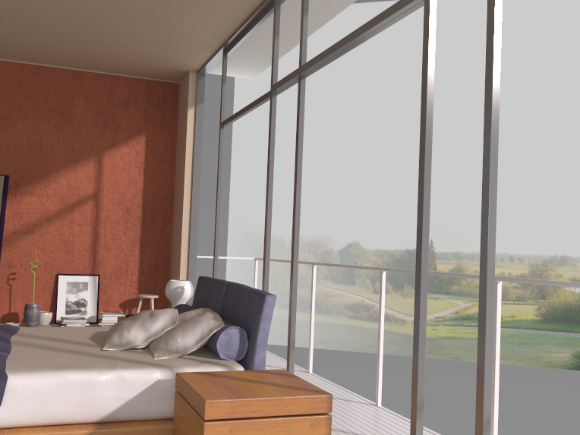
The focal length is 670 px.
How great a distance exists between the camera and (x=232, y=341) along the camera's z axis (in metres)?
3.69

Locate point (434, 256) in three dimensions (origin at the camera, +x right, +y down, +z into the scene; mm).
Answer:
(5034, 1374, 23266)

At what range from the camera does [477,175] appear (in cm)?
2294

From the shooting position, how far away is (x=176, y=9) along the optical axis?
5.68 meters

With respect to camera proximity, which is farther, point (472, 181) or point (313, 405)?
point (472, 181)

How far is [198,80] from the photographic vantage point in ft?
25.1

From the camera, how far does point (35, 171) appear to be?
299 inches

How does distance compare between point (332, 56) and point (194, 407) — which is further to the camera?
point (332, 56)

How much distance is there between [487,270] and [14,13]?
16.6 ft

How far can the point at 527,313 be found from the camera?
22138 millimetres

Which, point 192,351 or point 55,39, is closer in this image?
point 192,351

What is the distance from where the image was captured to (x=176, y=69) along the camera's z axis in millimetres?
7598

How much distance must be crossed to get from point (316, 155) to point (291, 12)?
1934 centimetres

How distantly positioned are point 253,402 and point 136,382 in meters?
0.81

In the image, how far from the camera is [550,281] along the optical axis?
3268 mm

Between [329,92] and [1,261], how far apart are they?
18768 millimetres

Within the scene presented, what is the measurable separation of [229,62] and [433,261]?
56.8ft

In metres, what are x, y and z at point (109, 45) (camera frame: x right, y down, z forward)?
(-1.80, -1.72, 6.79)

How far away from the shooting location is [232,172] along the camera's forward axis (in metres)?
26.0

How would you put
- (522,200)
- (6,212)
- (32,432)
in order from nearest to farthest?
(32,432) → (6,212) → (522,200)

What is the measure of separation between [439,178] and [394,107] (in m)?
3.06

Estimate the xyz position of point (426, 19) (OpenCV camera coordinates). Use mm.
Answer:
(617, -896, 3034)

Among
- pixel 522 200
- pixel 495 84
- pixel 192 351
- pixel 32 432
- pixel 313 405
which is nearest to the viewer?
pixel 495 84
